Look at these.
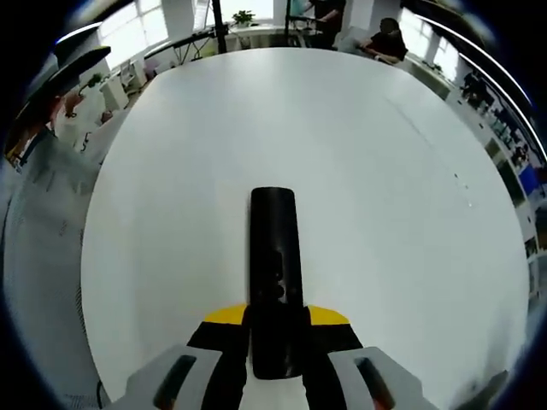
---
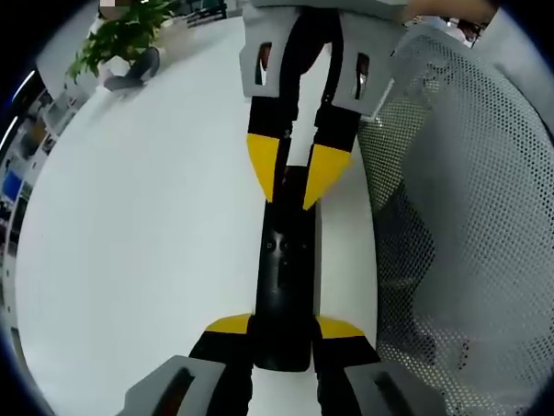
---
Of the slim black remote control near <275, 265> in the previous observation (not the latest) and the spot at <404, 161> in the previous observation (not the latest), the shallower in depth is the slim black remote control near <275, 265> in the previous observation (not the latest).
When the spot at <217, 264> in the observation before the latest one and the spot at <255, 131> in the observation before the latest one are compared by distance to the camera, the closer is the spot at <217, 264> in the observation before the latest one.
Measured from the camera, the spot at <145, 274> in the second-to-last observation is 13.7 cm away.
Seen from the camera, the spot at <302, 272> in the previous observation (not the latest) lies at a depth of 14.2 cm.
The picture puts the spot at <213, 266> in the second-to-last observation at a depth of 14.3 cm.
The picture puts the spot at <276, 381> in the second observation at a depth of 10.1 cm.
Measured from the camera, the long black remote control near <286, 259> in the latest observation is 12.2 cm away.
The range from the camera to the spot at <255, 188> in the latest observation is 17.2 cm.
